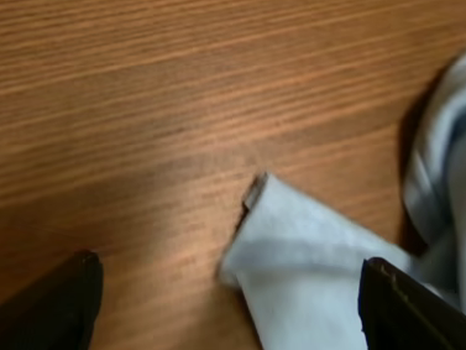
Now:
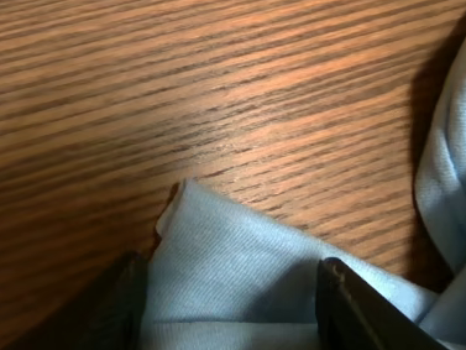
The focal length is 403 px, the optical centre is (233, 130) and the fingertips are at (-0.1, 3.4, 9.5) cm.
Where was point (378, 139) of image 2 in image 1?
[378, 158]
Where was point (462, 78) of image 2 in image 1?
[430, 121]
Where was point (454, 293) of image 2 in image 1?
[428, 259]
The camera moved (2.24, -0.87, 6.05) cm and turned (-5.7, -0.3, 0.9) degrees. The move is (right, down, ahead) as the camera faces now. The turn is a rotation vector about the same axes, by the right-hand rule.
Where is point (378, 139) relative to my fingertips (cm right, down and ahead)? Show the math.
In image 1: (378, 158)
Lens distortion: small
With the camera's turn undone = (378, 158) rotated by (5.7, 0.3, -0.9) degrees = (380, 116)
Disparity in y = 116 - 139 = -23 px
Pixels from centre = 116 - 130 = -14 px
Depth = (focal length * move down - pixels from centre * move ahead) / disparity = (403 * (-0.87) - (-14) * 6.05) / (-23) = (-350.61 - (-84.7)) / (-23) = -265.91 / (-23) = 11.6 cm
Right of the camera = (x - centre x) * depth / focal length = (378 - 233) * 11.6 / 403 = 4.2 cm
Down from the camera = (y - centre y) * depth / focal length = (139 - 130) * 11.6 / 403 = 0.3 cm
From the fingertips = (right, down, depth) - fingertips = (4.2, 0.3, 11.6) - (-0.1, 3.4, 9.5) = (4.3, -3.1, 2.1) cm
Between the fingers? no
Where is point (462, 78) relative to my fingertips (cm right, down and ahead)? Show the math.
In image 1: (430, 121)
Lens distortion: small
With the camera's turn undone = (430, 121) rotated by (5.7, 0.3, -0.9) degrees = (434, 77)
Disparity in x = 434 - 462 = -28 px
Pixels from centre = 434 - 233 = 201 px
Depth = (focal length * move right - pixels from centre * move ahead) / disparity = (403 * 2.24 - 201 * 6.05) / (-28) = (902.72 - 1216.05) / (-28) = -313.33 / (-28) = 11.2 cm
Right of the camera = (x - centre x) * depth / focal length = (462 - 233) * 11.2 / 403 = 6.4 cm
Down from the camera = (y - centre y) * depth / focal length = (78 - 130) * 11.2 / 403 = -1.4 cm
From the fingertips = (right, down, depth) - fingertips = (6.4, -1.4, 11.2) - (-0.1, 3.4, 9.5) = (6.5, -4.8, 1.7) cm
Between the fingers? no
